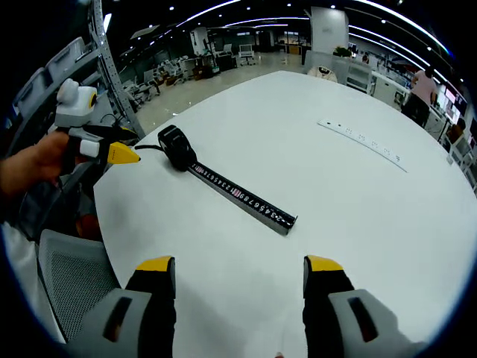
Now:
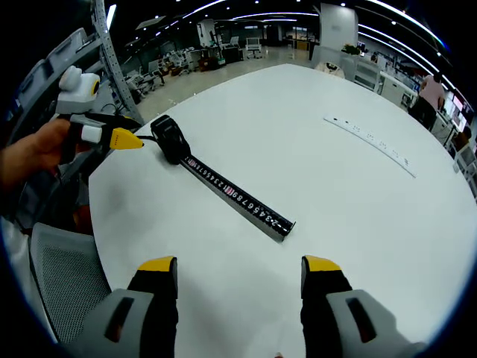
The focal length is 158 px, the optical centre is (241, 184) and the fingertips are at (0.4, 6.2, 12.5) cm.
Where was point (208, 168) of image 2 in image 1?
[215, 173]
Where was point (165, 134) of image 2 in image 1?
[173, 143]
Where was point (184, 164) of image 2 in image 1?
[191, 171]
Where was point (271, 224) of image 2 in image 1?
[276, 219]
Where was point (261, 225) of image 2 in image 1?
[267, 221]
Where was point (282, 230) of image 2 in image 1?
[286, 224]
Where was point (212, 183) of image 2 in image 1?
[219, 186]
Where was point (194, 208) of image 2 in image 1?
[203, 210]
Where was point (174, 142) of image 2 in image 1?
[181, 150]
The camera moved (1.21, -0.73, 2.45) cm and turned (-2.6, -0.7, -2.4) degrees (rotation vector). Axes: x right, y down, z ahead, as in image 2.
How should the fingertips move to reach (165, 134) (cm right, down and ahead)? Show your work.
Same point in image 1: (173, 143)
Lens distortion: too large to triangulate
Depth by eye ≈ 25.0 cm
Right of the camera ≈ -13.7 cm
Down from the camera ≈ -8.9 cm
From the fingertips = (right, down, depth) - fingertips = (-13.7, -8.9, 25.0) - (0.4, 6.2, 12.5) = (-14.1, -15.1, 12.5) cm
Between the fingers? no
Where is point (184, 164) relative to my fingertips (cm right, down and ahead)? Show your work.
Same point in image 1: (191, 171)
Lens distortion: too large to triangulate
Depth by eye ≈ 28.2 cm
Right of the camera ≈ -10.7 cm
Down from the camera ≈ -3.7 cm
From the fingertips = (right, down, depth) - fingertips = (-10.7, -3.7, 28.2) - (0.4, 6.2, 12.5) = (-11.1, -9.9, 15.7) cm
Between the fingers? no
